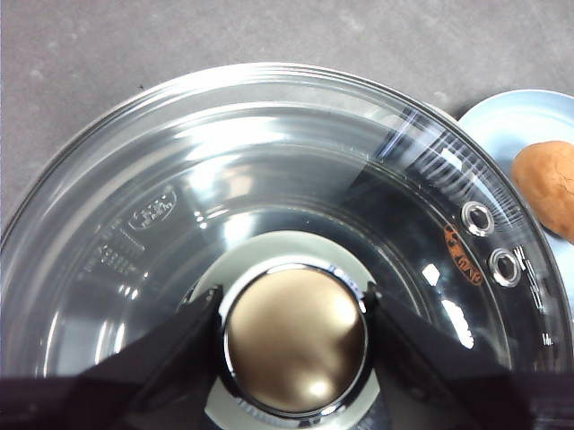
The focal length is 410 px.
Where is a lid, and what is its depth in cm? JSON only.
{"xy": [226, 156], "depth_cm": 17.0}
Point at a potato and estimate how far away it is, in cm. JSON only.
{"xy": [543, 167], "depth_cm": 31.5}
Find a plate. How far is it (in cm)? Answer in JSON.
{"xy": [508, 121], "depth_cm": 37.1}
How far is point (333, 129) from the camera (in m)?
0.173
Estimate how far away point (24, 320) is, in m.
0.146
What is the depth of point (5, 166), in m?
0.330
